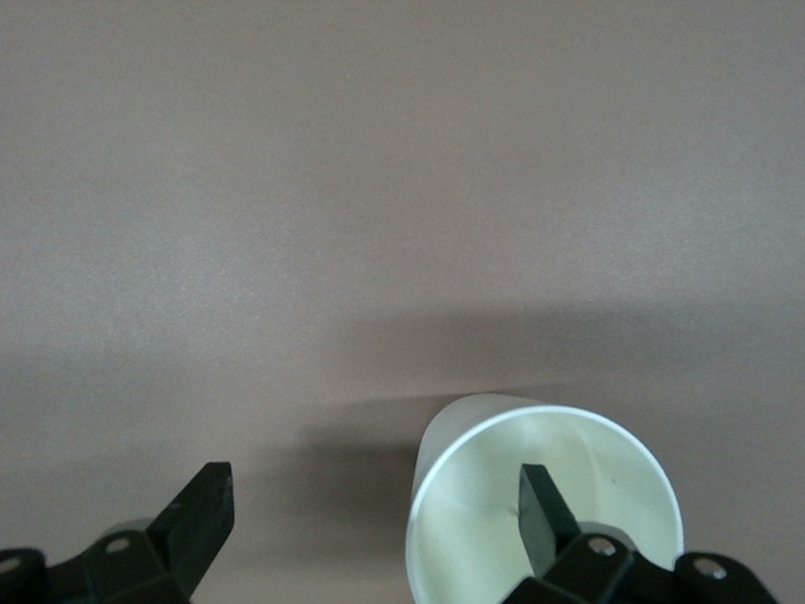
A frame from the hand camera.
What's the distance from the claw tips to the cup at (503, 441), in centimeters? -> About 7.4 cm.
